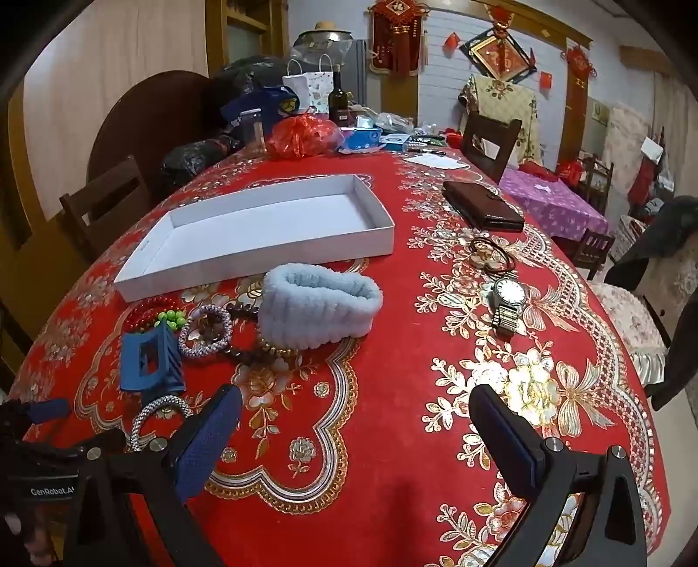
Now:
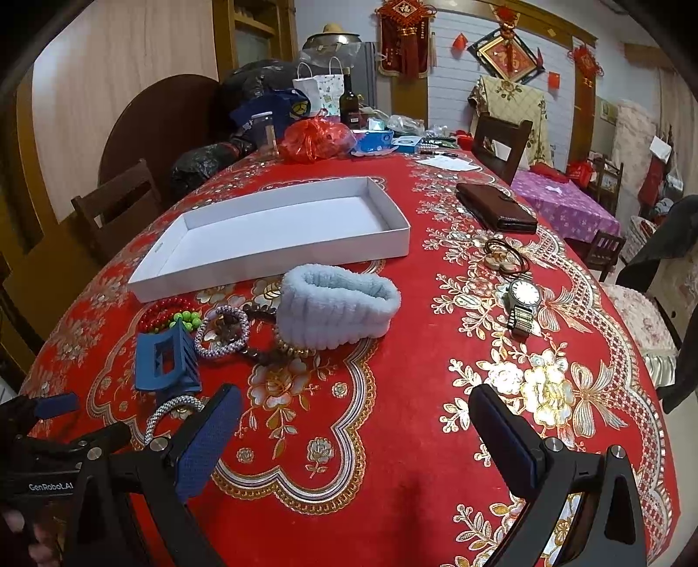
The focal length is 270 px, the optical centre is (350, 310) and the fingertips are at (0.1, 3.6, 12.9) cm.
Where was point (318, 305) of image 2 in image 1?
[299, 304]
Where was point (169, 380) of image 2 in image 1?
[154, 380]
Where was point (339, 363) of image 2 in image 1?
[321, 362]
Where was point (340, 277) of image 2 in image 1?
[322, 276]
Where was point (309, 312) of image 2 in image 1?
[290, 311]
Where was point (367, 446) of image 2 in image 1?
[349, 445]
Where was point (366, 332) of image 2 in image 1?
[348, 331]
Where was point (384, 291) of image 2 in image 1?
[366, 290]
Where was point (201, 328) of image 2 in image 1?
[185, 327]
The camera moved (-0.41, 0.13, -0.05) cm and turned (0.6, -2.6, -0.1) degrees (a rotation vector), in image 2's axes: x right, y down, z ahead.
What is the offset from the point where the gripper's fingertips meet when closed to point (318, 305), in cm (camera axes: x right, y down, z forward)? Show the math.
Same point in image 1: (299, 304)
Lens distortion: small
With the camera's turn undone = (299, 304) rotated by (-0.6, 2.6, 0.1) degrees = (312, 307)
Disparity in x = 312 − 318 = -6 px, too small to triangulate
Estimated depth ≈ 16.2 cm
Right of the camera = (x − centre x) × depth ÷ focal length = (318 − 350) × 16.2 ÷ 270 = -1.9 cm
Down from the camera = (y − centre y) × depth ÷ focal length = (305 − 310) × 16.2 ÷ 270 = -0.3 cm
From the fingertips = (right, down, depth) − fingertips = (-1.9, -0.3, 16.2) − (0.1, 3.6, 12.9) = (-2.0, -3.9, 3.3) cm
Between the fingers? no
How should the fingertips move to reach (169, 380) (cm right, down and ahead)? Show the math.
Same point in image 1: (154, 380)
Lens distortion: too large to triangulate
Estimated depth ≈ 15.8 cm
Right of the camera ≈ -13.1 cm
Down from the camera ≈ 5.1 cm
From the fingertips = (right, down, depth) − fingertips = (-13.1, 5.1, 15.8) − (0.1, 3.6, 12.9) = (-13.2, 1.5, 2.9) cm
Between the fingers? no
